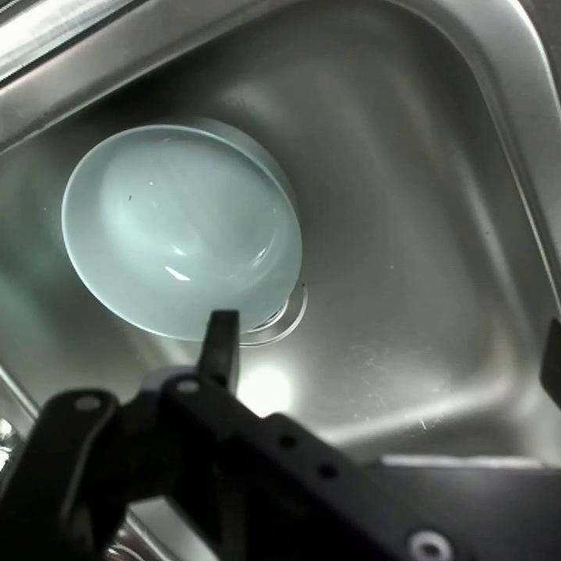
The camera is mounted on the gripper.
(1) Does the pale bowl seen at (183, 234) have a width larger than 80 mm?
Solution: yes
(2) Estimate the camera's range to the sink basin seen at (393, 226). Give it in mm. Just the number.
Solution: 459
